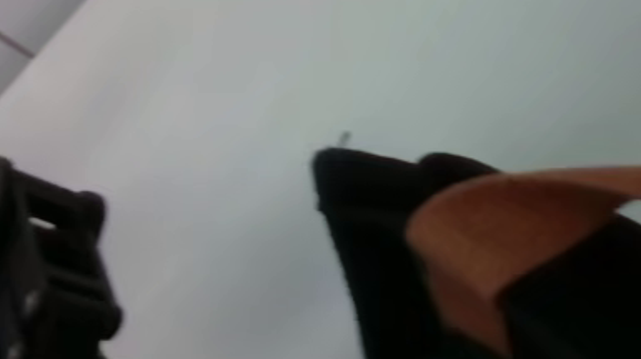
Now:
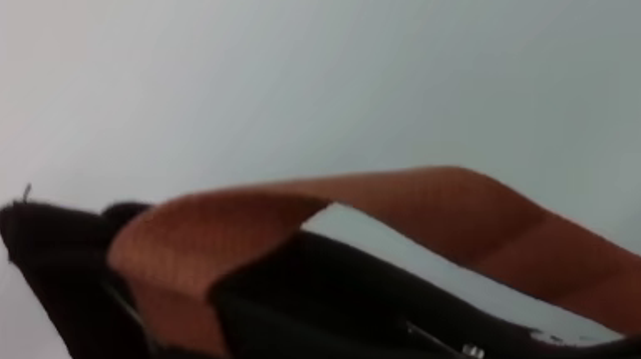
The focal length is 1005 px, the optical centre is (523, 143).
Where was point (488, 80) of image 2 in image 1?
out of view
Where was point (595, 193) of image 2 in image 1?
out of view
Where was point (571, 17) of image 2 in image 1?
out of view
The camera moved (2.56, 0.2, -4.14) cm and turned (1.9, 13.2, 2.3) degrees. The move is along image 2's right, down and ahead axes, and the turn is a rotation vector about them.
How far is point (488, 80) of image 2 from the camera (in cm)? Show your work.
In image 1: out of view, so can't triangulate
Depth by eye ≈ 46.8 cm
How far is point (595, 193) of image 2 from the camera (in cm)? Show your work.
In image 1: out of view, so can't triangulate
Depth by eye ≈ 42.3 cm
